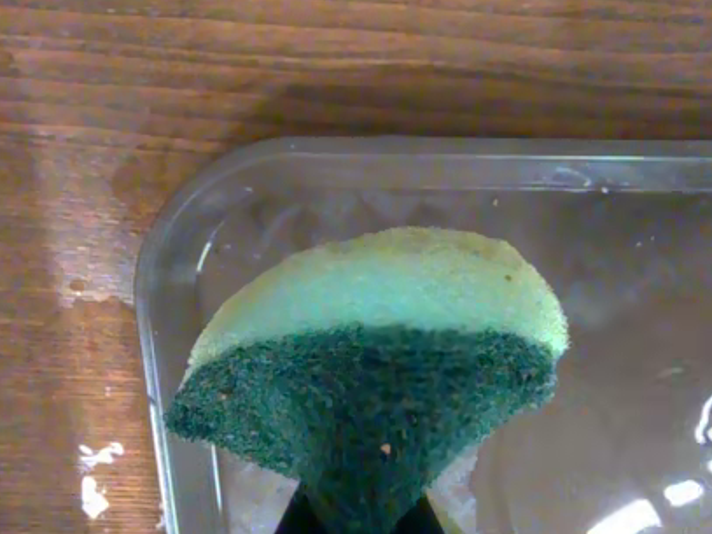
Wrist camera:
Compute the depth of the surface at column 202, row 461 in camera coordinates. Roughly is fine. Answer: 0.19 m
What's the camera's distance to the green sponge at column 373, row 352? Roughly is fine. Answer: 0.07 m
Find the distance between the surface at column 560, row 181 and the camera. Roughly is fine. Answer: 0.16 m
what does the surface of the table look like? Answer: it's brown with horizontal wood grain lines and some shiny spots.
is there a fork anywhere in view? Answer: no, there's no fork
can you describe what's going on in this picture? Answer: a two-layer sponge with a pale side and a dark green scrubby side is pinched at the bottom of the view, apparently by the dark gripper tips. it's over a clear tray with rounded corners, which sits on a brown wood-grain surface. there are some bright reflections on the tray and the table.
